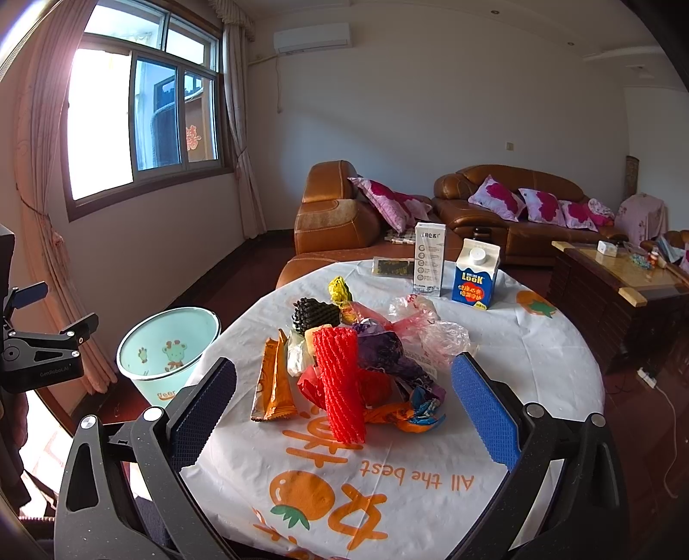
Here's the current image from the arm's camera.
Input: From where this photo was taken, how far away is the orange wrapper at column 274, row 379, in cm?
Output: 29.1
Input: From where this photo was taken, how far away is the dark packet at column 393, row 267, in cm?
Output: 55.8
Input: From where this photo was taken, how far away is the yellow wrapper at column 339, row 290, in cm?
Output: 36.7
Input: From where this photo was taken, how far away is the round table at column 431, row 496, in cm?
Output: 16.1
